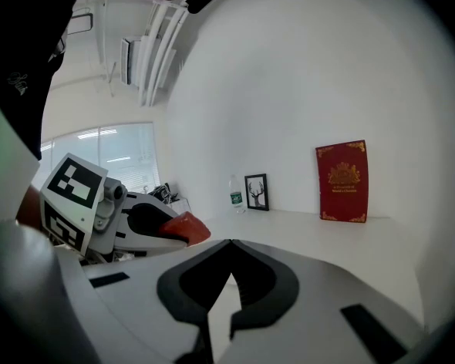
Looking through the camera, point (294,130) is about 43.1 cm away.
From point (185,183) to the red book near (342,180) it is 170.8 cm.
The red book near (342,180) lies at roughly 29.0 cm from the camera.
